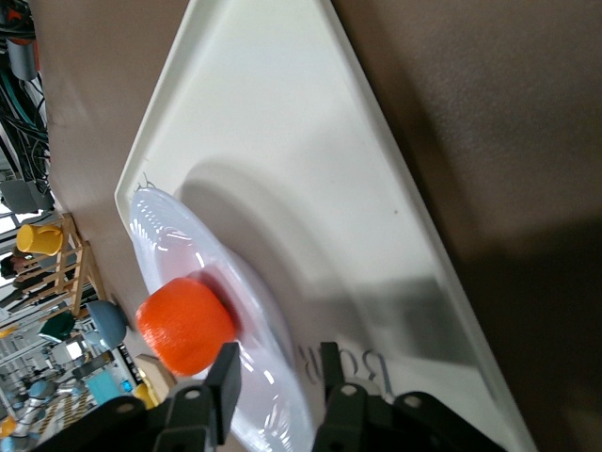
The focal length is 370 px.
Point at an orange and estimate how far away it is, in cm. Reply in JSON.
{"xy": [184, 324], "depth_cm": 21.9}
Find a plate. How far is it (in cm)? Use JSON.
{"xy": [174, 245], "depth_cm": 24.5}
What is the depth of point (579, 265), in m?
0.10
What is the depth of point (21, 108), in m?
0.67
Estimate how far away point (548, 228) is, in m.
0.10
